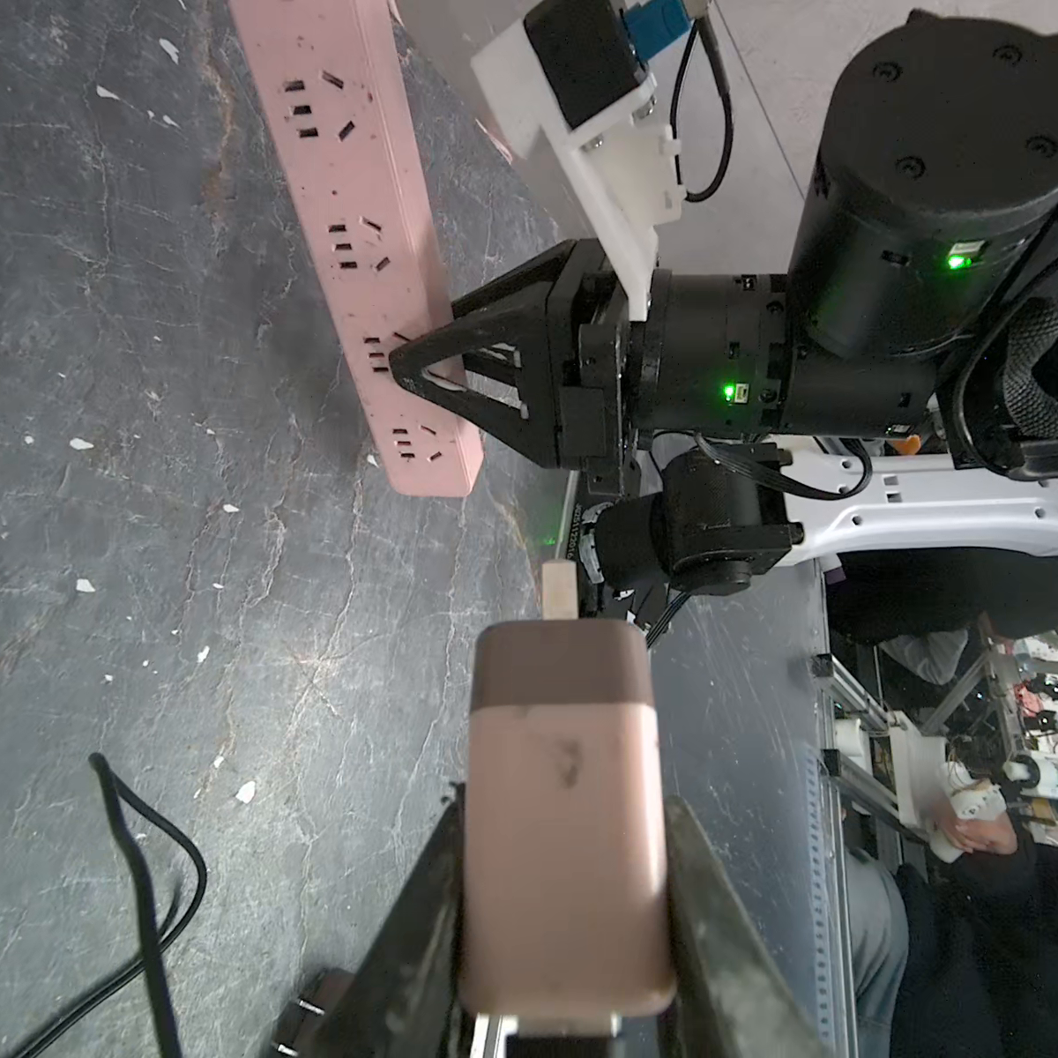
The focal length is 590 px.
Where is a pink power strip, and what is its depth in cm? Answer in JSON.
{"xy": [318, 46], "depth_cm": 18.6}
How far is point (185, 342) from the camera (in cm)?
25.8
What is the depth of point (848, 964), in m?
0.65
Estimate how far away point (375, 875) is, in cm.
27.3
